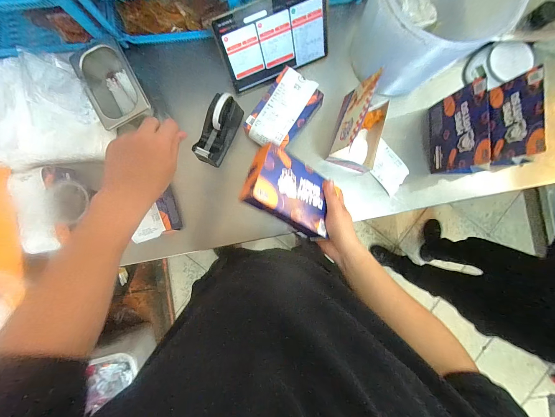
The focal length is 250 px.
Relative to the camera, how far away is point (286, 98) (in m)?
0.578

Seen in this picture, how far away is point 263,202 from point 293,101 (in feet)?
0.994

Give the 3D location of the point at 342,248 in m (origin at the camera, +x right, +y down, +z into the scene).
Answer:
(0.117, 0.072, 0.450)

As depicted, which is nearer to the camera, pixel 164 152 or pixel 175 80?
pixel 164 152

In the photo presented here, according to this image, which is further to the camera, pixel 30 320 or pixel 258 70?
pixel 258 70

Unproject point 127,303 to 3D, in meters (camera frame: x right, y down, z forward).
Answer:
(-0.868, 0.551, 1.437)

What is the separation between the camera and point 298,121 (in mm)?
581

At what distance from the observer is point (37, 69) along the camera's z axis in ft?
1.785

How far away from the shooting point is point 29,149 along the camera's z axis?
0.600 m

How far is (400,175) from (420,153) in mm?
97

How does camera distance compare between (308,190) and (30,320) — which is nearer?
(30,320)

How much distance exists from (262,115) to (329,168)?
231mm

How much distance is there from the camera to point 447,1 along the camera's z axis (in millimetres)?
610

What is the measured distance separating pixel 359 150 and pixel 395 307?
37.3 cm

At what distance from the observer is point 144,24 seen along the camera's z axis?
1.916 ft

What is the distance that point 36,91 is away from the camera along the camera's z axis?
543 mm

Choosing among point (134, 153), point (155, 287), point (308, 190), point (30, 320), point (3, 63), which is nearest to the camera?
point (30, 320)

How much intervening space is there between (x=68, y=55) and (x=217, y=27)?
1.133 feet

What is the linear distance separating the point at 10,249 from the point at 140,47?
2.210 ft

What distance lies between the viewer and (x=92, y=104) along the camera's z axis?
53.4 cm

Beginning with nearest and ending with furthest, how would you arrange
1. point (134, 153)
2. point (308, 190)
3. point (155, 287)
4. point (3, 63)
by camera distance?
point (134, 153) → point (308, 190) → point (3, 63) → point (155, 287)

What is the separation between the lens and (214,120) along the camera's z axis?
54.2 centimetres

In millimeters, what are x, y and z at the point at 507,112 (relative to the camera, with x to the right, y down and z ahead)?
(506, -210, 546)
